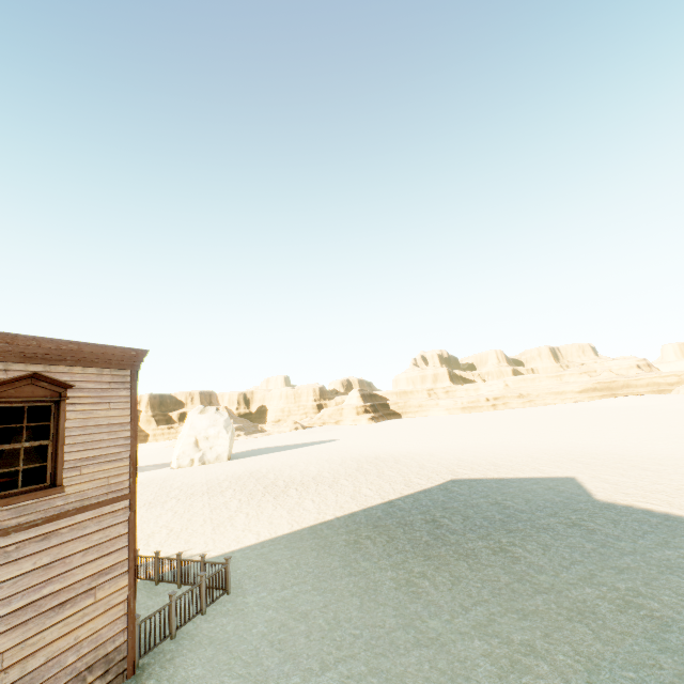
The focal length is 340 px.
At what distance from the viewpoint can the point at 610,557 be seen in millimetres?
10203

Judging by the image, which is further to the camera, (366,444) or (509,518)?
(366,444)

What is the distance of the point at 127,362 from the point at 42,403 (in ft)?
6.12

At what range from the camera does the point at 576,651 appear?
677cm

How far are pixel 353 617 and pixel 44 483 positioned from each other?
7590mm

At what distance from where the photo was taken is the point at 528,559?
10.6m

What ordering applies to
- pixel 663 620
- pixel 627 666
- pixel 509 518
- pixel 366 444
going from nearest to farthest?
pixel 627 666 → pixel 663 620 → pixel 509 518 → pixel 366 444

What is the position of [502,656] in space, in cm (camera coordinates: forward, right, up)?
(682, 321, -628)

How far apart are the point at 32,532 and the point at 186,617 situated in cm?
530

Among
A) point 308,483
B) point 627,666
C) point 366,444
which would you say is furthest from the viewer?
point 366,444

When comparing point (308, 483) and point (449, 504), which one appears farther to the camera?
point (308, 483)

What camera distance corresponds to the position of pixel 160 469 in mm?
40625

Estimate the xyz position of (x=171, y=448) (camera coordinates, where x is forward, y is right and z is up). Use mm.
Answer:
(69125, -34454, -21494)

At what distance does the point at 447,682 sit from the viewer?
6.35 meters

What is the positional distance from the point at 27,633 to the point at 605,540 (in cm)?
1524

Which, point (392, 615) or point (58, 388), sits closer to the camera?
point (58, 388)

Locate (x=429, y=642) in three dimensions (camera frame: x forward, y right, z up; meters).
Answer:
(7.42, 1.89, -6.53)

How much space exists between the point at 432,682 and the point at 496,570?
4756mm

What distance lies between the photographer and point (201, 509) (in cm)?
2056

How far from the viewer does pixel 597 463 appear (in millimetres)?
21922

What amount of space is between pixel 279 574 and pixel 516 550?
7824 mm

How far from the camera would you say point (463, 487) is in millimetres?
19391

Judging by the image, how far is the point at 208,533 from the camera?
1599cm
